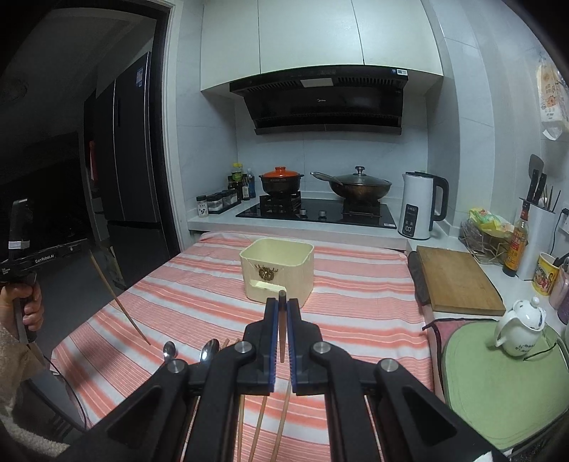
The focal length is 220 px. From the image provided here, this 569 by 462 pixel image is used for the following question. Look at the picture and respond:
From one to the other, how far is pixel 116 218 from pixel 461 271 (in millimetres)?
1944

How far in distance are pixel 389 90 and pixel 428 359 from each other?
113.9cm

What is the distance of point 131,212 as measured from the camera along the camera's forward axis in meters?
1.171

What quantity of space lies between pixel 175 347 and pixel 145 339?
0.281 feet

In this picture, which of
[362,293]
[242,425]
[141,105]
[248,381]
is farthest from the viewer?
[141,105]

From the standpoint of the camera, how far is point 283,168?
3.686 ft

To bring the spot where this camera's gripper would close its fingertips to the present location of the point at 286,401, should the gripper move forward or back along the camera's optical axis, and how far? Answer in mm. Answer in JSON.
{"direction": "forward", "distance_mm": 161}

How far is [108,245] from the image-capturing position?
1.626m

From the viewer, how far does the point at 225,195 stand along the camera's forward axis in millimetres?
1210

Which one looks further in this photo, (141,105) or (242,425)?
(141,105)

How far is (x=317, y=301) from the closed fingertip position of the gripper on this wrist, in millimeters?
427

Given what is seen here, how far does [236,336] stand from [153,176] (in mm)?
961

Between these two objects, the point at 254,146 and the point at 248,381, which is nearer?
the point at 248,381

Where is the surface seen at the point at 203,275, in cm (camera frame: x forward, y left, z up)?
(67.5, 25.1, -9.6)

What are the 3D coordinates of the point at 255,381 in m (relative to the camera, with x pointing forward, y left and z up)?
(0.064, 0.009, -0.047)

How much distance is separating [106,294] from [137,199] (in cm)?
146.1

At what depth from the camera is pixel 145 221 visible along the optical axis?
1139 millimetres

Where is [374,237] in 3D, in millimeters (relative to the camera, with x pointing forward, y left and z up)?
(768, -353, 30)

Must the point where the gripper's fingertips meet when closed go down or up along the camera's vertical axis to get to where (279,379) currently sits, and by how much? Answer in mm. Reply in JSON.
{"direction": "down", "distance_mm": 201}

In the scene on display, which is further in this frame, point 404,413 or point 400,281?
point 400,281

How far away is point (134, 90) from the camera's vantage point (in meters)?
0.803

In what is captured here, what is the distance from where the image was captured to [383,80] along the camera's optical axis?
70.5 centimetres

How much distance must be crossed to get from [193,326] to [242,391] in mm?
464

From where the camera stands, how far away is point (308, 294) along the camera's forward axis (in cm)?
54.9

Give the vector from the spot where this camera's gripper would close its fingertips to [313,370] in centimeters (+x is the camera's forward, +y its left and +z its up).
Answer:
(-6.1, -1.0, -0.8)

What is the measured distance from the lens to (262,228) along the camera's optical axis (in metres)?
0.920

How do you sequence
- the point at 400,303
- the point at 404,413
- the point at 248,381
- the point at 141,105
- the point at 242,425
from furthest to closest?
the point at 141,105 > the point at 400,303 > the point at 242,425 > the point at 248,381 > the point at 404,413
